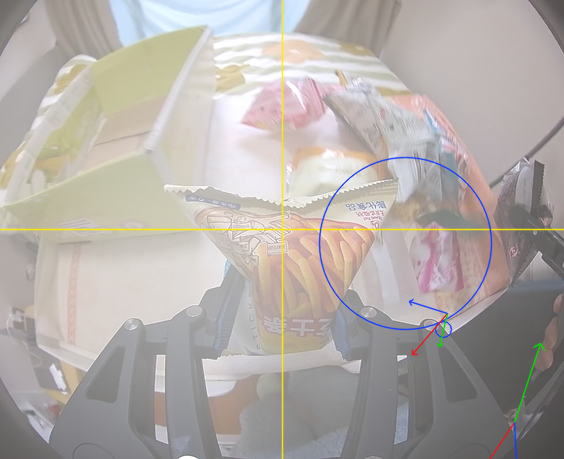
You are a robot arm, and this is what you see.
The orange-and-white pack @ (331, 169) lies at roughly 0.206m from the camera.
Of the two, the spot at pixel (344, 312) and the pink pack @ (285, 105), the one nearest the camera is the spot at pixel (344, 312).
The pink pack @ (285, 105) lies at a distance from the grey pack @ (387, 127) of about 0.122m.
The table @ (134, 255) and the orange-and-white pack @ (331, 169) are 0.240m apart.
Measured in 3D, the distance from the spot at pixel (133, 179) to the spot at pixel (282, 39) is 1.200m.
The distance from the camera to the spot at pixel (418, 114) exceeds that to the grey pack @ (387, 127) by 0.176m.
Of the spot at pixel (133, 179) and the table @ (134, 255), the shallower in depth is the spot at pixel (133, 179).
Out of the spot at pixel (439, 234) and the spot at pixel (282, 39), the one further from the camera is the spot at pixel (282, 39).
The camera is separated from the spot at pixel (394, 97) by 0.404m.
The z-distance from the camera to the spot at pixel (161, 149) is 0.118m.
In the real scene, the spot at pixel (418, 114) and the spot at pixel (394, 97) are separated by 0.073m, point to point.
